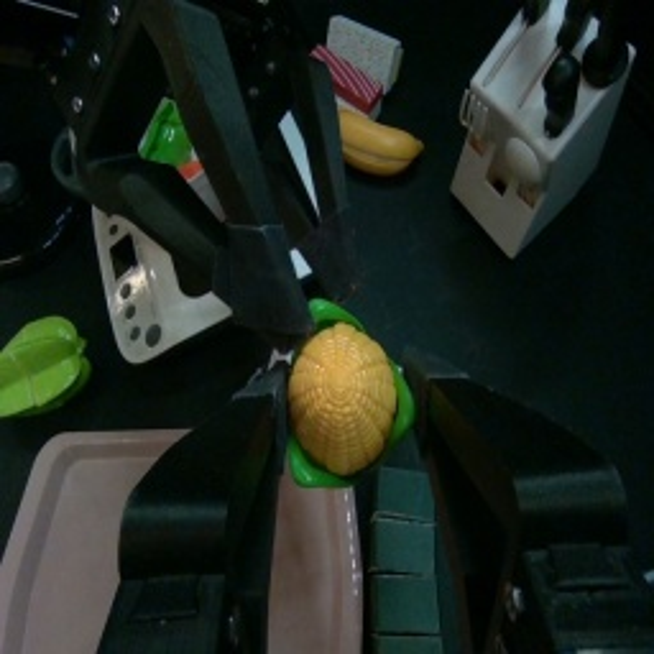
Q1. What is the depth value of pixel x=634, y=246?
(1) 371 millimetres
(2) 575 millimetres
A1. (1)

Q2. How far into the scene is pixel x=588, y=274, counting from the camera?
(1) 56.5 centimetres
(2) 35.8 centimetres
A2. (2)

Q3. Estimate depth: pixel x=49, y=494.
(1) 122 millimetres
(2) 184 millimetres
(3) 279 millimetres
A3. (3)

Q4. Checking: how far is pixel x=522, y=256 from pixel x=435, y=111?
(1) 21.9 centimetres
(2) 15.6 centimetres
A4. (2)

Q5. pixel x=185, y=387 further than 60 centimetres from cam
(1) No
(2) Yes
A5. (1)

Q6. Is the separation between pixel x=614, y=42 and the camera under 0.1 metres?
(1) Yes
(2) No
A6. (2)

